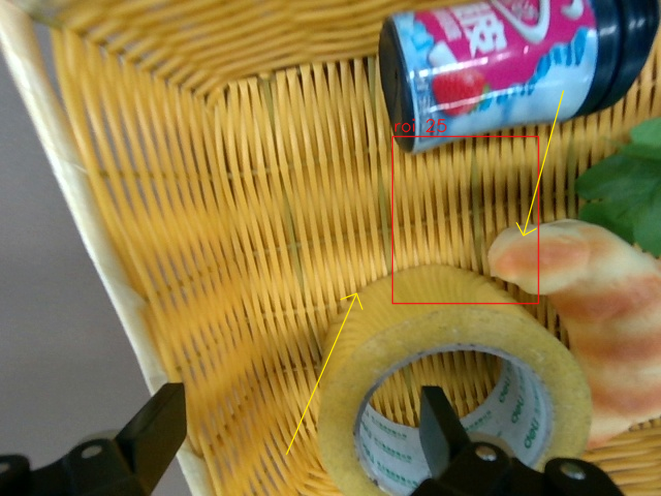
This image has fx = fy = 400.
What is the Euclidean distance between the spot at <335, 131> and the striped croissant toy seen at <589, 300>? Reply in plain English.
The distance of the spot at <335, 131> from the striped croissant toy seen at <589, 300> is about 129 mm.
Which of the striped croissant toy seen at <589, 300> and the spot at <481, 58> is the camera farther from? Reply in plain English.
Of the striped croissant toy seen at <589, 300> and the spot at <481, 58>, the more remote from the camera is the striped croissant toy seen at <589, 300>.
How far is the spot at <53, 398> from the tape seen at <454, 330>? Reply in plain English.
The distance of the spot at <53, 398> from the tape seen at <454, 330> is about 224 mm.
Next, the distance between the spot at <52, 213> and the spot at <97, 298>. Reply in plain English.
A string stretched from the spot at <52, 213> to the spot at <97, 298> would measure 47 mm.
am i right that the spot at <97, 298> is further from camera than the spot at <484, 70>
yes
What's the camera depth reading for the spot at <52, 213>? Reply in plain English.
From where the picture was taken, the spot at <52, 213> is about 196 mm away.
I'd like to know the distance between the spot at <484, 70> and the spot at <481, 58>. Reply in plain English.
The direct distance between the spot at <484, 70> and the spot at <481, 58> works out to 4 mm.
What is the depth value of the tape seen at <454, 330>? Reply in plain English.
The camera is separated from the tape seen at <454, 330> by 149 mm.
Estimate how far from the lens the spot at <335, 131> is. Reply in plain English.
The scene depth at the spot at <335, 131> is 176 mm.
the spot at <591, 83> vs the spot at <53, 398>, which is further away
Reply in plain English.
Looking at the spot at <591, 83> and the spot at <53, 398>, the one further back is the spot at <53, 398>.
